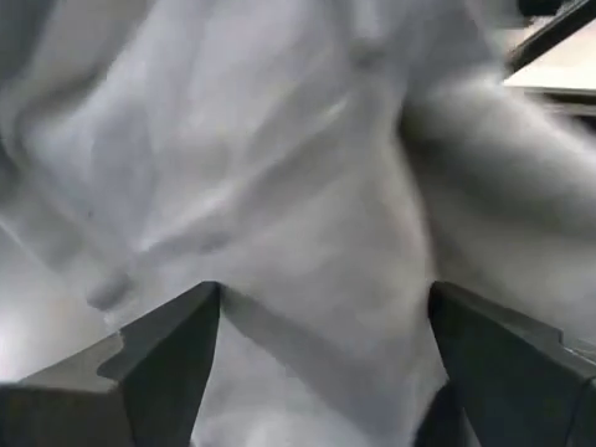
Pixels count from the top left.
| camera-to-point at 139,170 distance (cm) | 12.5 |
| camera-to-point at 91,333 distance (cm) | 30.9 |
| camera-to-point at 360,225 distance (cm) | 10.2 |
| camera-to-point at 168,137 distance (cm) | 11.7 |
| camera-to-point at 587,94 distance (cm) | 50.4 |
